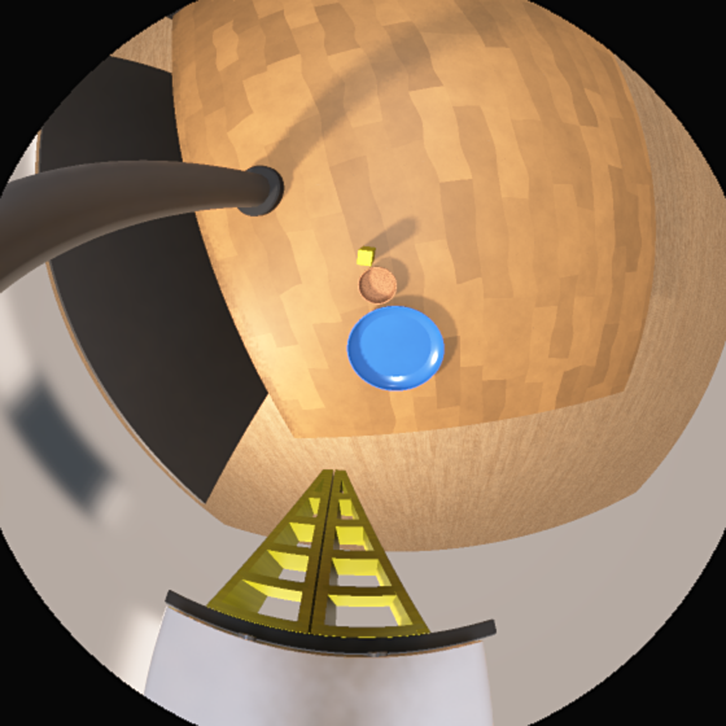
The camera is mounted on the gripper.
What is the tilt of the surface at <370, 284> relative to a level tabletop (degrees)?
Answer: 2
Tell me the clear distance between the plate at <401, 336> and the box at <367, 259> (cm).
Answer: 7.5
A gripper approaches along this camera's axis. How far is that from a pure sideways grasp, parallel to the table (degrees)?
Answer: 57
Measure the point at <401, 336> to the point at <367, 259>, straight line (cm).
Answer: 16.0
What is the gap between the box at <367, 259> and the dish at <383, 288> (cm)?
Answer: 0.8
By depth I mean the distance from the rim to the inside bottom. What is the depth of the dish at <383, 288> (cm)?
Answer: 1.5
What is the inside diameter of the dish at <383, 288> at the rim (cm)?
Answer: 5.8
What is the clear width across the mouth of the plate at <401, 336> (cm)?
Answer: 16.9
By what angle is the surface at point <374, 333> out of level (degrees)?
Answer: 0
